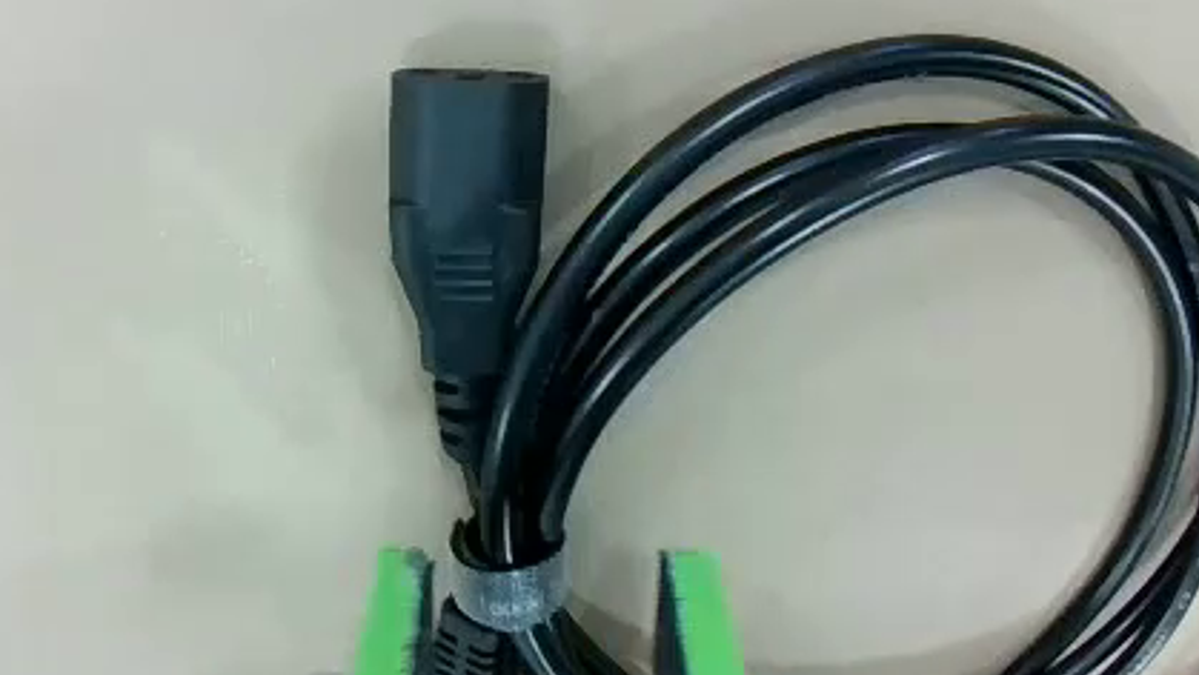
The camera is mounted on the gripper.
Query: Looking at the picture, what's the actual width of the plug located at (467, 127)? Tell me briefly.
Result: The breadth of the plug located at (467, 127) is about 2.0cm.
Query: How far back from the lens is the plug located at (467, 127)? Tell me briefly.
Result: The camera sees the plug located at (467, 127) at a depth of 14.1cm.
